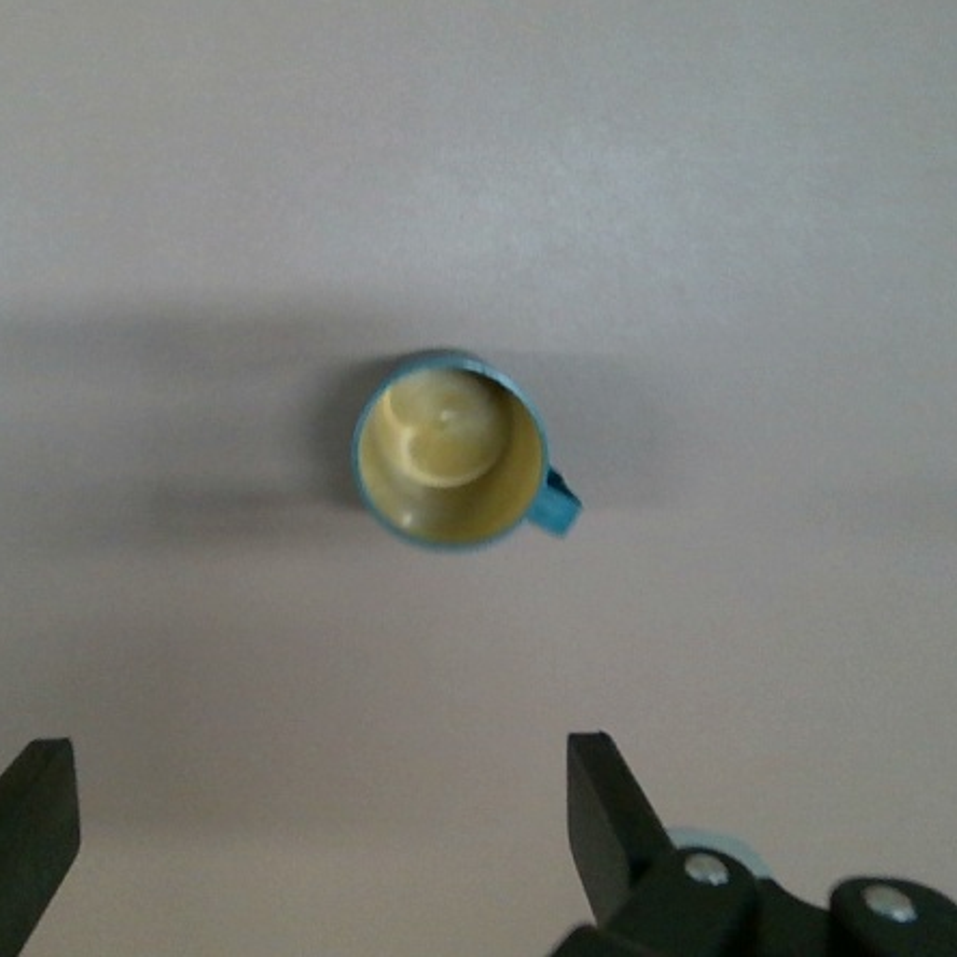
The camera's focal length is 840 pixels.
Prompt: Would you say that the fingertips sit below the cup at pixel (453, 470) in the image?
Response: Yes.

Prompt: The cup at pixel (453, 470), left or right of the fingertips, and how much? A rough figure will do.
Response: It's 0.05 m to the right.

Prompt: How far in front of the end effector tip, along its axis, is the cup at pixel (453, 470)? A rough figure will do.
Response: About 0.29 m, forward only.

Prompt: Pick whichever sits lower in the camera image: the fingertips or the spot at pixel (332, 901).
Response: In the camera image, the spot at pixel (332, 901) appears lower than the fingertips.

